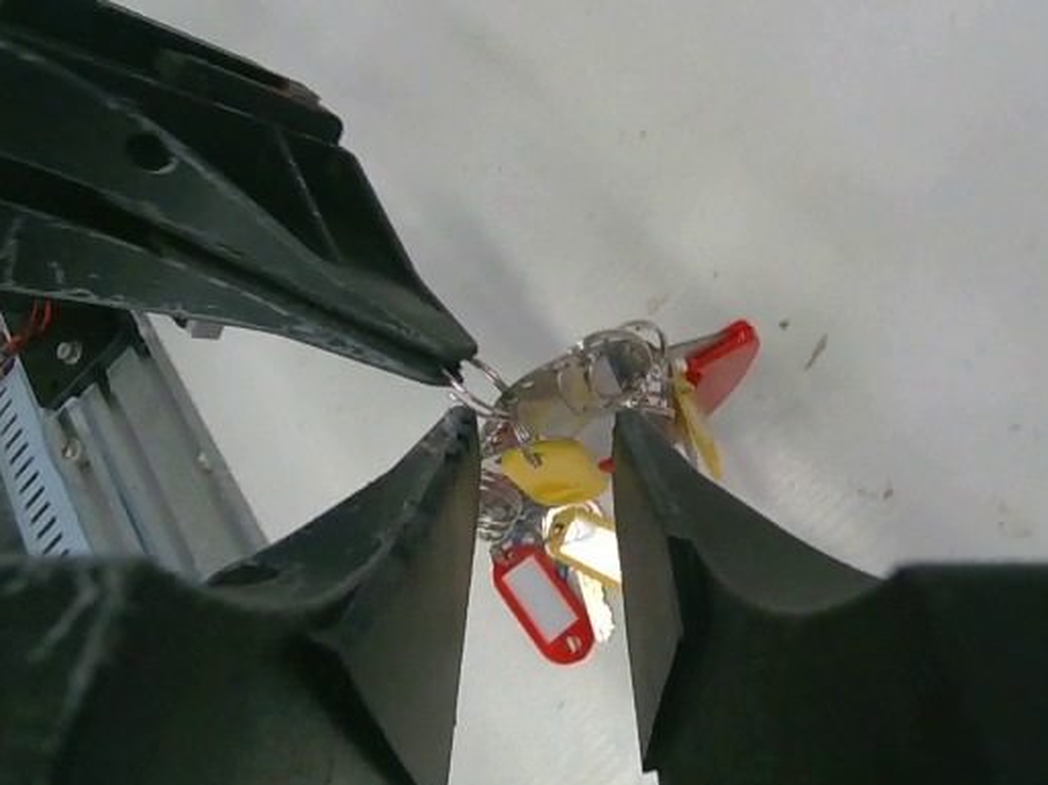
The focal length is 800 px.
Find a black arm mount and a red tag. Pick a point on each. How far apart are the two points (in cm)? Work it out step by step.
Black arm mount: pixel (94, 158), depth ≈ 16.2 cm
Red tag: pixel (543, 602), depth ≈ 30.6 cm
Gap across the image ≈ 16.7 cm
Depth gap = 30.6 − 16.2 = 14.4 cm
Total distance = √(gap across the image² + depth gap²) = √(16.7² + 14.4²) = 22.1 cm
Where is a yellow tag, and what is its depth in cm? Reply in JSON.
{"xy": [694, 406], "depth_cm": 21.2}
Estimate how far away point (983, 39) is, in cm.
31.4
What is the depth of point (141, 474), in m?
0.409
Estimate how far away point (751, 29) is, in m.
0.354
